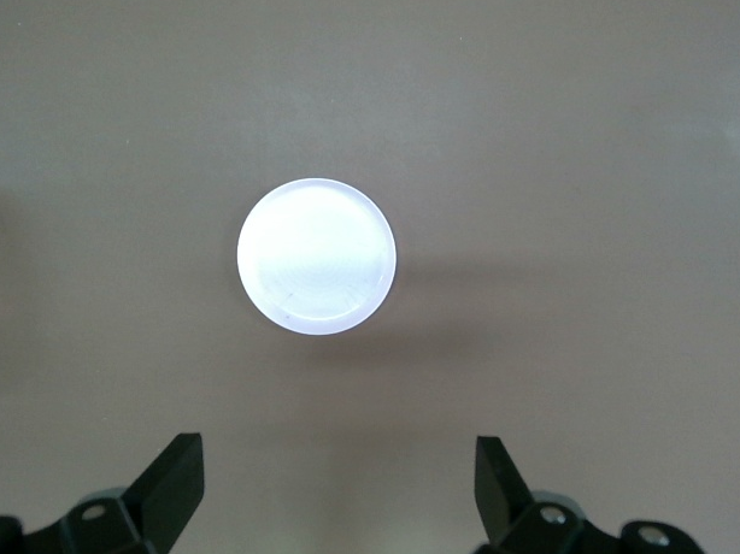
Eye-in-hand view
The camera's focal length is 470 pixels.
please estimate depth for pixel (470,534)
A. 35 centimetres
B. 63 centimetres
B
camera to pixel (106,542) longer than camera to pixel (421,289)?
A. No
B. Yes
A
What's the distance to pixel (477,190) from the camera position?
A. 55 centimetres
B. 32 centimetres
A
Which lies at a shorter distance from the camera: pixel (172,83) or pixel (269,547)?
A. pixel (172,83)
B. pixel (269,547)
A
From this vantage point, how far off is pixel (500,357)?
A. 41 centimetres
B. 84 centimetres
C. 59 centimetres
C
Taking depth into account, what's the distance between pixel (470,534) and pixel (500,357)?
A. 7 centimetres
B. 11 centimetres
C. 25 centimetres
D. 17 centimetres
C
